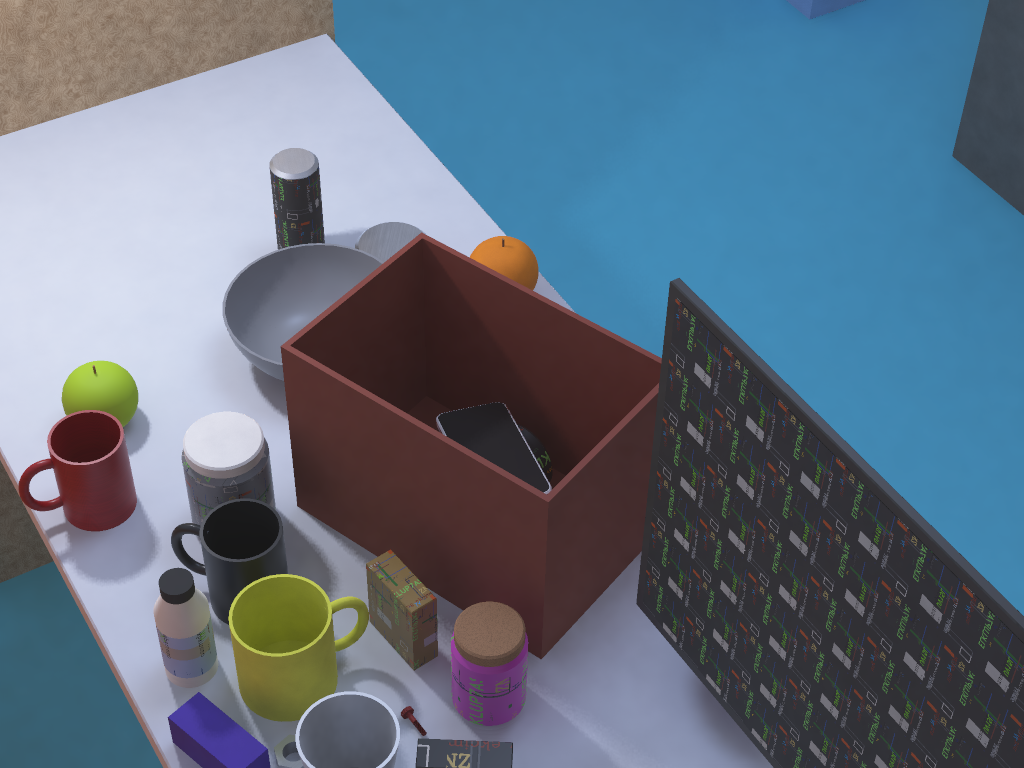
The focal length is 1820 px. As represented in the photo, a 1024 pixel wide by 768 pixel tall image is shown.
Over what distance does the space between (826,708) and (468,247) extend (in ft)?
2.94

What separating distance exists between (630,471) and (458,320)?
0.850 ft

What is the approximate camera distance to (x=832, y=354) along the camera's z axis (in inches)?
120.47

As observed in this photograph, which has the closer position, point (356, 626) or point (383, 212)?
point (356, 626)

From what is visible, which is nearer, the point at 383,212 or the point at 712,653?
the point at 712,653

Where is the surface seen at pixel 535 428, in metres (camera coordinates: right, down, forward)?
(0.023, 0.044, 1.808)

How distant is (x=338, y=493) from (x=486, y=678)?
26.5cm

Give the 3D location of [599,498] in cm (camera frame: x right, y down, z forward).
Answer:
(7.7, 10.1, 160.2)

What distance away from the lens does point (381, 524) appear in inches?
67.24

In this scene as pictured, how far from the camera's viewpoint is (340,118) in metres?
2.23

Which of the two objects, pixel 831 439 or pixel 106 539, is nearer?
pixel 831 439

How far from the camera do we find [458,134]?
3465 mm

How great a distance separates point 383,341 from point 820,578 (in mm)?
650

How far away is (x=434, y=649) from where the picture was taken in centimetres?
165.6

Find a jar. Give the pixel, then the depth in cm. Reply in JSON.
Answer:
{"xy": [489, 663], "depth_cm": 154.7}

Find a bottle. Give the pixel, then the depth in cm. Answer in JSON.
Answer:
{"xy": [185, 630], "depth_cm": 158.0}

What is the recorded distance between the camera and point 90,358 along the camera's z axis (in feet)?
6.34

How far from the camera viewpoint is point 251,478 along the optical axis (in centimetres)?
168.6

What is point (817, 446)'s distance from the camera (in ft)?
3.88
